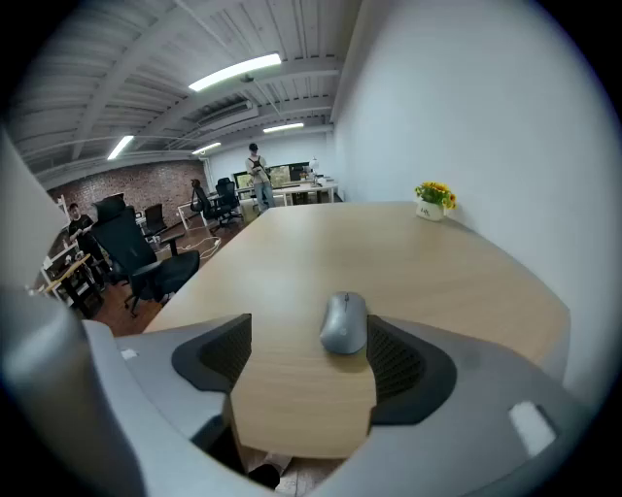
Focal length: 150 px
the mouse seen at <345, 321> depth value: 17 cm
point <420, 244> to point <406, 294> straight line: 23 cm
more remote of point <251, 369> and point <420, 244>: Point <420, 244>
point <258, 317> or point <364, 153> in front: Point <258, 317>
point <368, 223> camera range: 56 cm
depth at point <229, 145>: 469 cm
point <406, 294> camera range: 24 cm
